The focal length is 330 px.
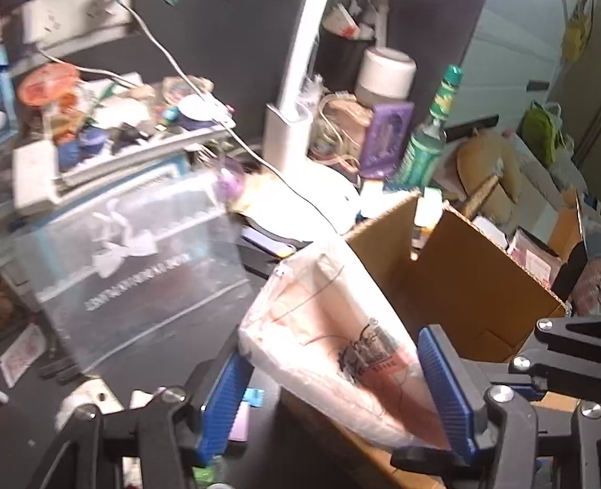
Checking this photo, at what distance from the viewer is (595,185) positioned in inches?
67.13

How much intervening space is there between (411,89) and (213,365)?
56.4 cm

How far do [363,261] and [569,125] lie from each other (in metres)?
2.595

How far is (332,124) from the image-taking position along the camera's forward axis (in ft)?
1.713

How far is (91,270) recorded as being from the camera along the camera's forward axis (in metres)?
0.271

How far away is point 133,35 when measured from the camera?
1.086 ft

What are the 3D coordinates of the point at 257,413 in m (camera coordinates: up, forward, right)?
(-0.164, 0.288, -0.046)

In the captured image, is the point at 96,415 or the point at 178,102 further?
the point at 178,102

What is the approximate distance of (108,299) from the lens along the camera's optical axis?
28.5 cm

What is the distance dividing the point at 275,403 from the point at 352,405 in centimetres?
23.4

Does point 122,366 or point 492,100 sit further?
point 492,100

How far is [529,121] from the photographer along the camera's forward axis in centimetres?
112.6

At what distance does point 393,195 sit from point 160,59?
387mm

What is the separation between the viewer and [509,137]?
1048 millimetres

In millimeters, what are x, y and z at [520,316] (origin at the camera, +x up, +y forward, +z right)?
(-60, 216, 177)

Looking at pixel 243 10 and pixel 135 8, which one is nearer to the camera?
pixel 135 8

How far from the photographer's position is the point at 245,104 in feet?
1.673
